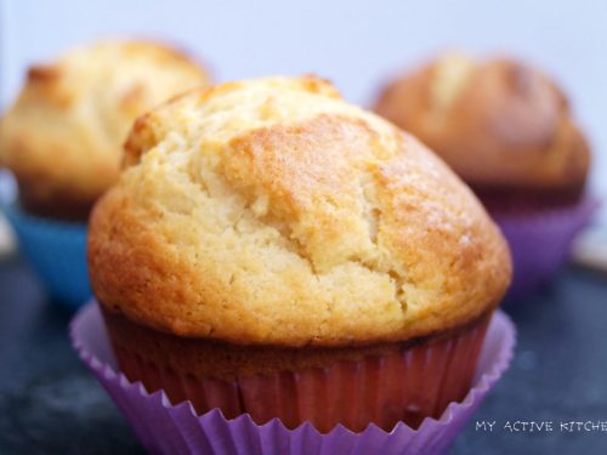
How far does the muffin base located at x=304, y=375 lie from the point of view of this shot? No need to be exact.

189 millimeters

